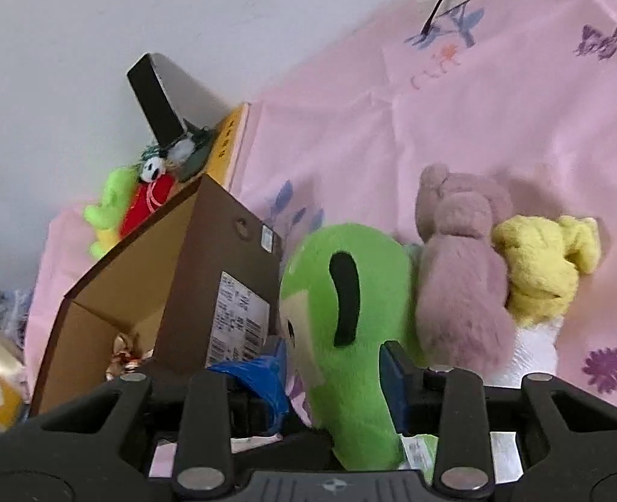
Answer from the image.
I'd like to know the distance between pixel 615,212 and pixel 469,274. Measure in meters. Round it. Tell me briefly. Just about 0.13 meters.
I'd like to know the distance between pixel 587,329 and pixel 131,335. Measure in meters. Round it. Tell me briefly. Just about 0.56 meters.
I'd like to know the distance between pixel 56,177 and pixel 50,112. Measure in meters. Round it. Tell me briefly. Just about 0.18 meters.
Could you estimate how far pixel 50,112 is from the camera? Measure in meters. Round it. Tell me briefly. That's 0.77 meters.
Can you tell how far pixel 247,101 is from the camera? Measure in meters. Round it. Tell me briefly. Depth: 0.76 meters.
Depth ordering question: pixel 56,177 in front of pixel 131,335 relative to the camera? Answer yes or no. no
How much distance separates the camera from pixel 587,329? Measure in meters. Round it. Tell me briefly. I'd estimate 0.21 meters.
